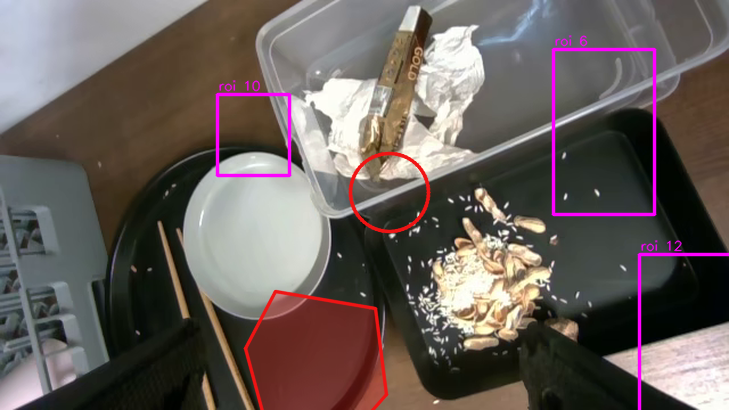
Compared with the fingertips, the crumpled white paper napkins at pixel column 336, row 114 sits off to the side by 28 mm left.
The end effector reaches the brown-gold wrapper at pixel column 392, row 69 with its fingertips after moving 28 mm right, 41 mm up and 315 mm forward.
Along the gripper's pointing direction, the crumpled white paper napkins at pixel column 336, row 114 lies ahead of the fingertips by 318 mm.
